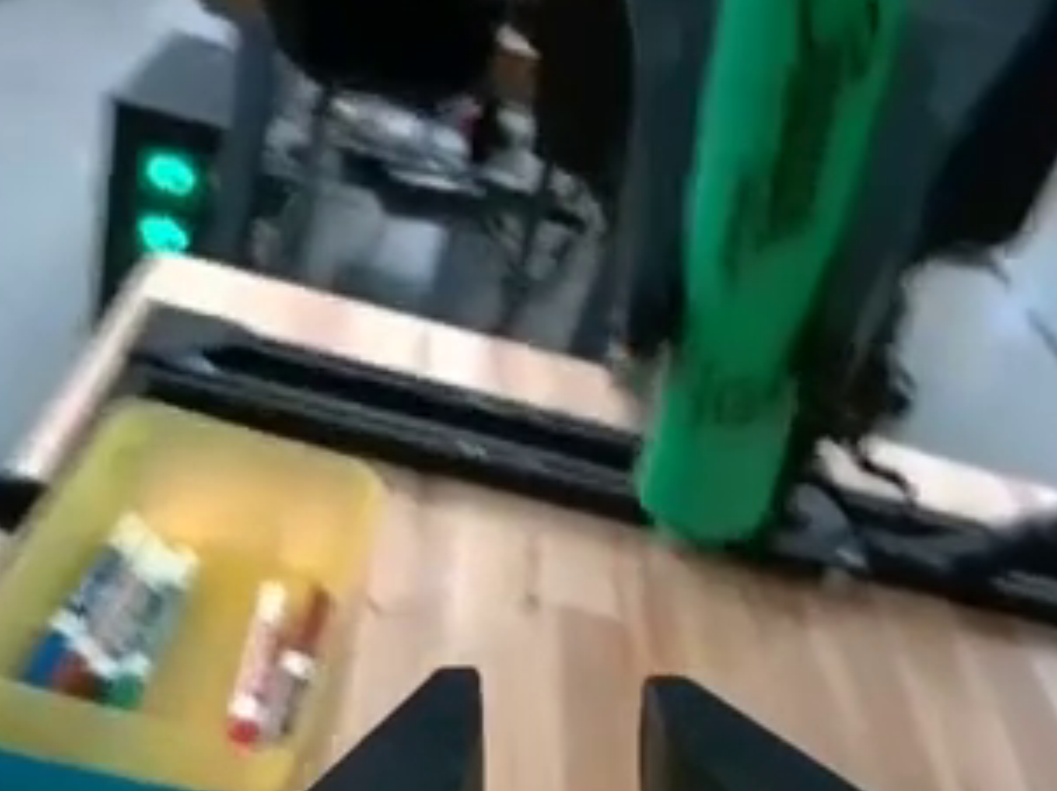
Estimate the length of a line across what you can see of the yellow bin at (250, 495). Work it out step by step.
Actual span: about 15.1 cm
Opposite edges: (12, 557), (346, 649)
Span in pixels = sqrt((346 - 12)^2 + (649 - 557)^2) = 346 px
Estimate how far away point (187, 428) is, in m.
0.545
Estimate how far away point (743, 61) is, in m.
0.113
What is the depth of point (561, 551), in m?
0.648
